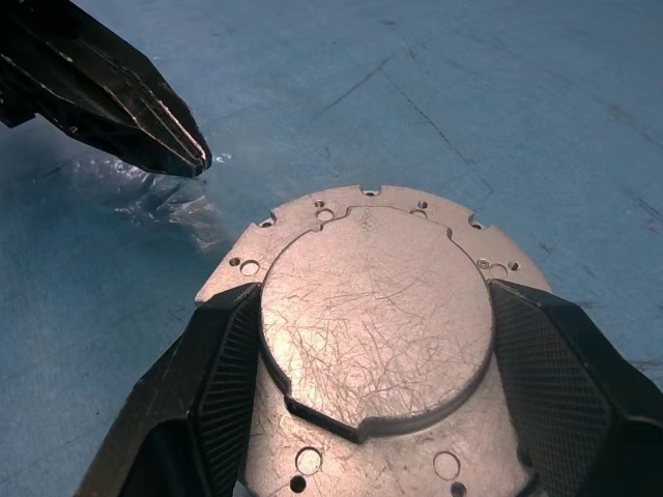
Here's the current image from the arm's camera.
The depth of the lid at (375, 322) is 9 cm.
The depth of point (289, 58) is 26 cm.
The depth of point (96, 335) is 13 cm.
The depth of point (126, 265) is 15 cm.
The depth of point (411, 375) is 8 cm.
